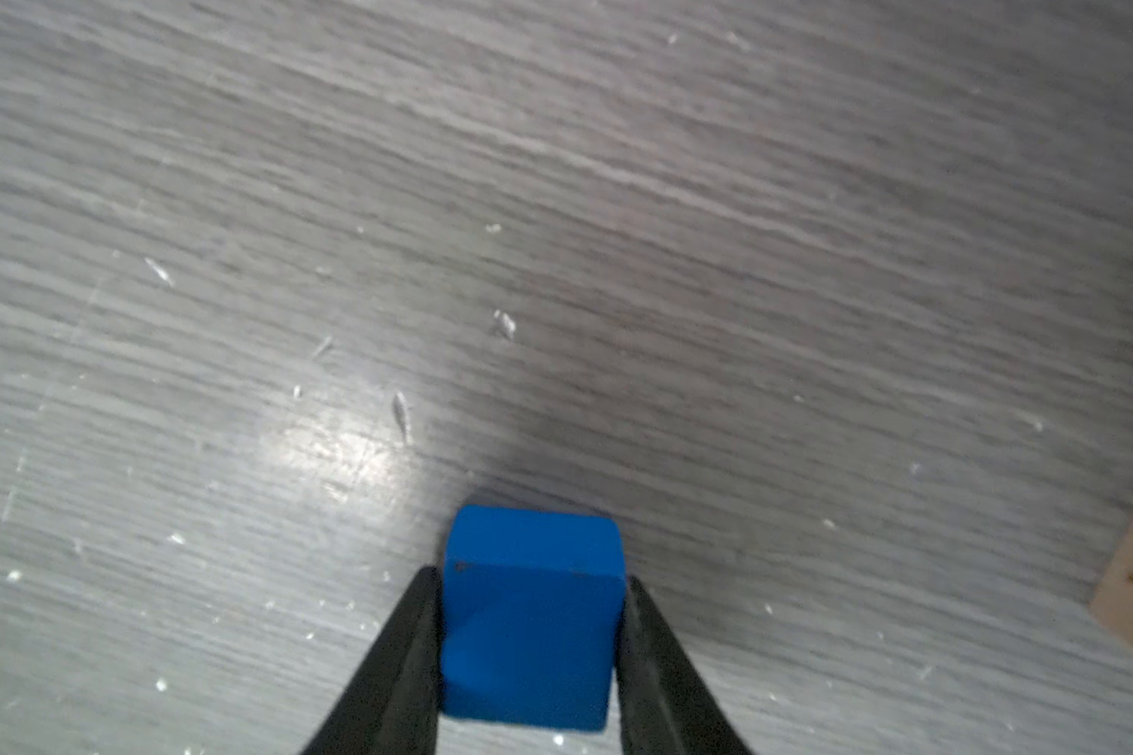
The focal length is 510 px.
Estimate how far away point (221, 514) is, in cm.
9.7
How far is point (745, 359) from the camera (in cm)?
8.6
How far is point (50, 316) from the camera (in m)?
0.090
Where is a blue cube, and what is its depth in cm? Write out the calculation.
Position in the image: (535, 577)
Opposite edges: (442, 610), (617, 626)
Apparent size = sqrt((617 - 442)^2 + (626 - 610)^2) = 176 px
Actual size: about 2.8 cm
Distance from the camera = focal length * actual size / apparent size = 510 * 2.8 / 176 = 8.1 cm
